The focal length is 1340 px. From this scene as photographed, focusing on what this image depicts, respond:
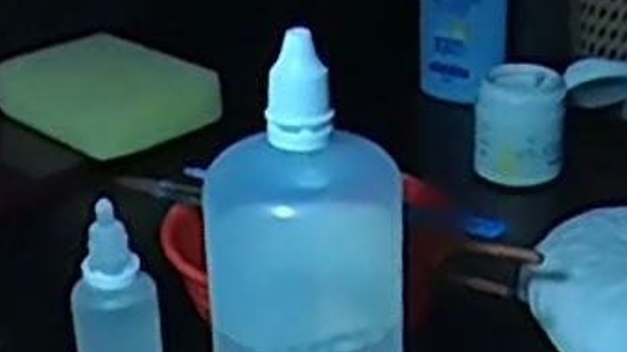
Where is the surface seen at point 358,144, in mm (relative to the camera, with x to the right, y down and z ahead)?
(14, -10, 411)

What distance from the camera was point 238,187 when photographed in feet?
1.31

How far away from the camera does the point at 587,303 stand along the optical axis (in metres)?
0.49

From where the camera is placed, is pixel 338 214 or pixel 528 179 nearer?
pixel 338 214

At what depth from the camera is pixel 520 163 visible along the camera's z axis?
2.119ft

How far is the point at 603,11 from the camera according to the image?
0.70m

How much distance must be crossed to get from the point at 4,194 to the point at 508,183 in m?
0.24

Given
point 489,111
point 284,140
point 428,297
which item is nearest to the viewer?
point 284,140

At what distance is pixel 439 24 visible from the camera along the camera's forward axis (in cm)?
74.1

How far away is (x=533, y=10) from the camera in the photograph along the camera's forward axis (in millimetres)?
777

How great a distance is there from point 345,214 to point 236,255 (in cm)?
3.7

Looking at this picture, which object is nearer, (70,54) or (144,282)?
(144,282)

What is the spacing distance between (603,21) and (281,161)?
36.4 centimetres

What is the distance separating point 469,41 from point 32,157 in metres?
0.24

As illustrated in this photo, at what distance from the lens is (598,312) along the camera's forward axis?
0.48m

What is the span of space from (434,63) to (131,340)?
0.31 m

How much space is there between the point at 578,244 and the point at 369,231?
138mm

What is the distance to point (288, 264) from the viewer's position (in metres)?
0.42

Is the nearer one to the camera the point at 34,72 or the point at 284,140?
the point at 284,140

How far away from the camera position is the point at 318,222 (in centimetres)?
41.8

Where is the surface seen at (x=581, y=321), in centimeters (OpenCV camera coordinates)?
(9.8, 5.3, 48.3)

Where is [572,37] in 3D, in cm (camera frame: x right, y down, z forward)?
(14.7, -7.9, 74.9)

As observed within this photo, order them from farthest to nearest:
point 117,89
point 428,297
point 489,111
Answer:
point 117,89 → point 489,111 → point 428,297
